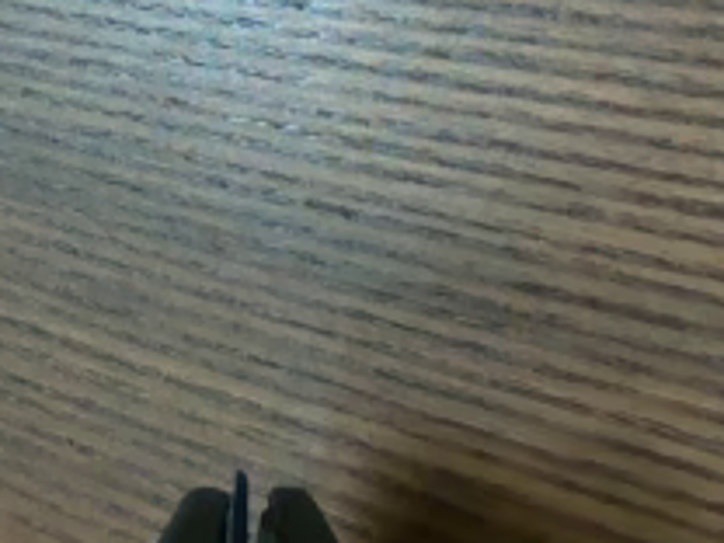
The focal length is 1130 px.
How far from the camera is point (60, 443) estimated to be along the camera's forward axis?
0.123 m

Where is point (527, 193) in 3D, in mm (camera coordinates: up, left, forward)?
(7, -14, 97)

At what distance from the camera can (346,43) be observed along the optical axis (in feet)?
0.326

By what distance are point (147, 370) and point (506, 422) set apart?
0.122ft

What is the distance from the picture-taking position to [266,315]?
0.359 feet

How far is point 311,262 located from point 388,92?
0.018 metres

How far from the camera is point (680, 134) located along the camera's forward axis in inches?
3.57

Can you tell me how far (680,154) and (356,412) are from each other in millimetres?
38

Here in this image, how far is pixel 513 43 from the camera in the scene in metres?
0.094

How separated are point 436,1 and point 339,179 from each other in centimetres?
1.8

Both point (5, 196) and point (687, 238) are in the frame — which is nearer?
point (687, 238)

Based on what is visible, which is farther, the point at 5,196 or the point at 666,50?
the point at 5,196

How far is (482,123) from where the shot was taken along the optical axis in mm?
97

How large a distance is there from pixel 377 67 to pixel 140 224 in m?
0.030

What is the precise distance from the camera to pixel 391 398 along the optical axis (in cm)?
10.6

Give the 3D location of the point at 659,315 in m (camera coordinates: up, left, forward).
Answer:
(-0.003, -0.024, 0.095)

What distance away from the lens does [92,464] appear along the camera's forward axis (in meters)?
0.122

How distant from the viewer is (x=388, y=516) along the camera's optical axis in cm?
10.9

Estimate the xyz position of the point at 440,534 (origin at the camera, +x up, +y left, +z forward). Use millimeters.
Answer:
(-24, -7, 108)

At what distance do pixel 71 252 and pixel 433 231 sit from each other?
0.131 feet
